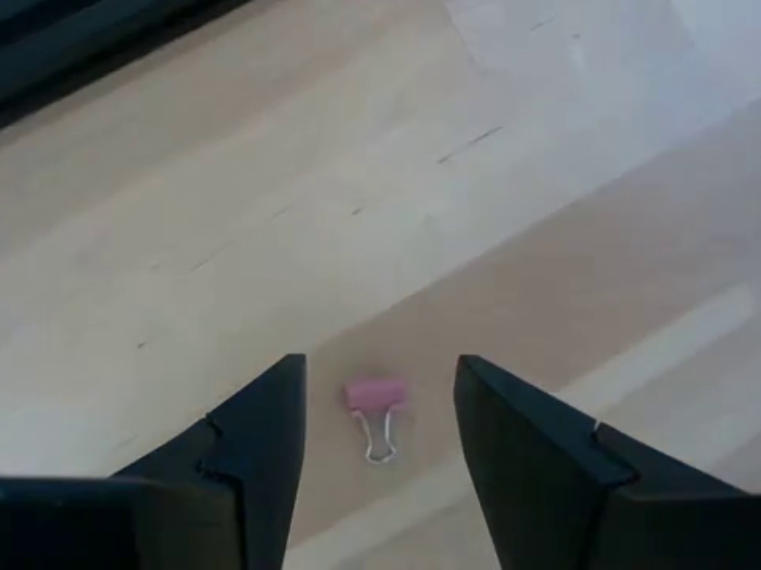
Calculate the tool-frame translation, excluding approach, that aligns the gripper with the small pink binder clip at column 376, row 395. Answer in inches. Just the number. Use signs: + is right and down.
0.3, 1.0

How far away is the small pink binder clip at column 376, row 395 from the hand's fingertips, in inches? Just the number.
1.7

